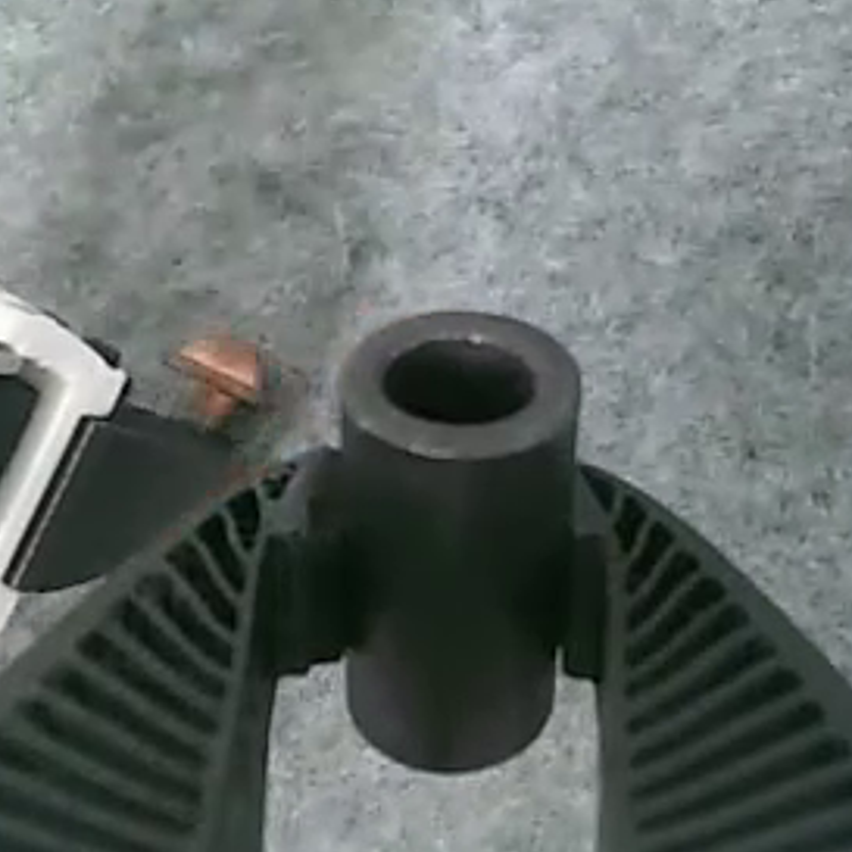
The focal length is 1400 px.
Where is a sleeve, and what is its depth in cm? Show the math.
Position in the image: (450, 519)
Edges: (302, 537), (574, 547)
Apparent size = √((574 − 302)² + (547 − 537)²) = 272 px
Real size ≈ 2.2 cm
Distance from the camera = focal length × real size ÷ apparent size = 1400 × 2.2 ÷ 272 = 11.3 cm
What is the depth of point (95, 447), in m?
0.186
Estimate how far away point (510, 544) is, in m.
0.111
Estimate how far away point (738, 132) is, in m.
0.251
